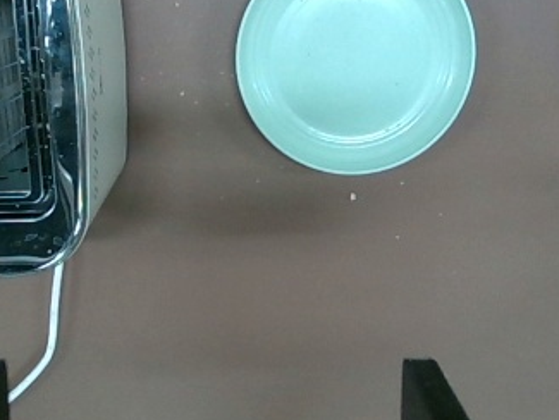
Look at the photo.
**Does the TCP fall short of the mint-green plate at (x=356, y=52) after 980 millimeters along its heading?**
no

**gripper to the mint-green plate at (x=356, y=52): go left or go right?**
right

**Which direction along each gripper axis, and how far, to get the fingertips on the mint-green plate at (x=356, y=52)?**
right by 101 millimeters, up by 85 millimeters, forward by 414 millimeters

